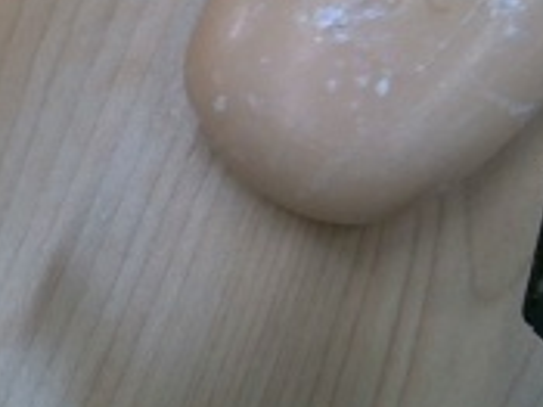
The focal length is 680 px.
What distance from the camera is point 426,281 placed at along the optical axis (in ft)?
0.441

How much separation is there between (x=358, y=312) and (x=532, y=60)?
0.052 meters

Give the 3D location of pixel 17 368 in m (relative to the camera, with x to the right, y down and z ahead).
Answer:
(-0.050, 0.033, 0.128)

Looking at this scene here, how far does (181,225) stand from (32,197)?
0.104 feet

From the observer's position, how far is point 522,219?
13.7 cm

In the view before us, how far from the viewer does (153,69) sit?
0.138 meters

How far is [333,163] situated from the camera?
0.114 meters

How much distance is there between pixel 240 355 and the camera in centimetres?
13.0

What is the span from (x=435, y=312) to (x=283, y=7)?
62 mm

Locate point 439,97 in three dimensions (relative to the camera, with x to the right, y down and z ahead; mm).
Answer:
(25, -17, 113)

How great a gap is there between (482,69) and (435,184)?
0.019 meters

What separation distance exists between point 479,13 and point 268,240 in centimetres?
5.3

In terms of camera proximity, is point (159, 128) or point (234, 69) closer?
point (234, 69)

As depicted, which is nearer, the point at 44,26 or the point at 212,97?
the point at 212,97

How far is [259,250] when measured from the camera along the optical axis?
0.133m

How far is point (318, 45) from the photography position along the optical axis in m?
0.112

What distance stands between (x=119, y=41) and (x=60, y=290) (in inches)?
2.11

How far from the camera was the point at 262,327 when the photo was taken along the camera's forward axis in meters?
0.131

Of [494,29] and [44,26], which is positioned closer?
[494,29]

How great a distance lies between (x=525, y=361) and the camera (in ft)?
0.438

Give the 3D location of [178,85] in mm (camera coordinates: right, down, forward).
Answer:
(-19, -24, 138)
